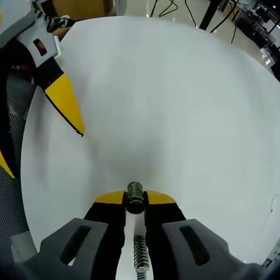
Tell me the distance from the viewpoint to the point at (x=142, y=91).
=> Approximately 15.7 cm
How far apart are the spring located at (x=135, y=191) and the point at (x=194, y=97) in real space, point to point?
=> Approximately 14.9 cm
What's the distance to the spring located at (x=135, y=191) from the camera position?
=> Approximately 11.2 cm
Camera-to-point at (x=181, y=69) range?
=> Approximately 16.9 cm
Which one is deeper in the image, the point at (x=88, y=216) or the point at (x=109, y=161)?
=> The point at (x=109, y=161)
From where the camera stands, is the point at (x=194, y=97) or the point at (x=72, y=152) closer?
=> The point at (x=72, y=152)
